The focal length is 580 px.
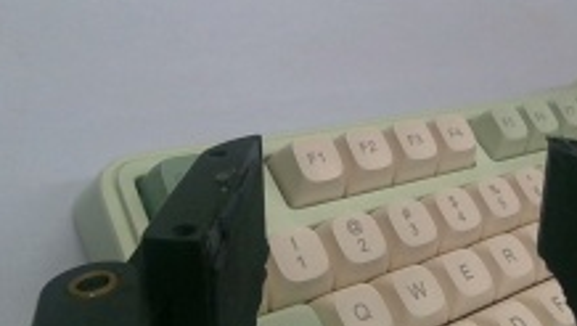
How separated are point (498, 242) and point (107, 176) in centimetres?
11.3

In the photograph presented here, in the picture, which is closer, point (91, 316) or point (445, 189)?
point (91, 316)

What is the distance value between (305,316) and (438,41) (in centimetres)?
22.6

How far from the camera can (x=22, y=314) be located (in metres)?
0.154

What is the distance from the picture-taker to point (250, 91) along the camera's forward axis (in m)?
0.242

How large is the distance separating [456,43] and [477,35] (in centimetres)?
2.4

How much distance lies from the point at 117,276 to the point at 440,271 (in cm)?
10.6

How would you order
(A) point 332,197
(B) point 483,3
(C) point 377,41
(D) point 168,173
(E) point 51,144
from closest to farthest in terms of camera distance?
1. (D) point 168,173
2. (A) point 332,197
3. (E) point 51,144
4. (C) point 377,41
5. (B) point 483,3

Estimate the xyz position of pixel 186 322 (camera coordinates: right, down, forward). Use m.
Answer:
(-0.013, 0.020, 0.073)

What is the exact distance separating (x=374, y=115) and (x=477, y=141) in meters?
0.056

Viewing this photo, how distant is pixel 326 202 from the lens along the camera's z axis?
0.167 meters

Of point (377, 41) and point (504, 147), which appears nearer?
point (504, 147)

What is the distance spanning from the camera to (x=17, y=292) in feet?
0.517

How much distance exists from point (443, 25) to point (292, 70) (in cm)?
12.2

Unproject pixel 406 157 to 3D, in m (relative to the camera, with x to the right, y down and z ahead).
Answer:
(0.037, -0.002, 0.178)

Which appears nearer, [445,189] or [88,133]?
[445,189]

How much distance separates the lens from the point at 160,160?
16.0 centimetres

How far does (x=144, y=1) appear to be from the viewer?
26.7cm

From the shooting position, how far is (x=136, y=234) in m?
0.138

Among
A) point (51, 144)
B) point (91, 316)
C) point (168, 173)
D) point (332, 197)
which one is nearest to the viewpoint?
point (91, 316)

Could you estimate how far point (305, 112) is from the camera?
0.241 m

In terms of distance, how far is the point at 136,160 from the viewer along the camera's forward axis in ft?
0.519

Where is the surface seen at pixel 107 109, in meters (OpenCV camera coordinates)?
(-0.064, -0.019, 0.213)
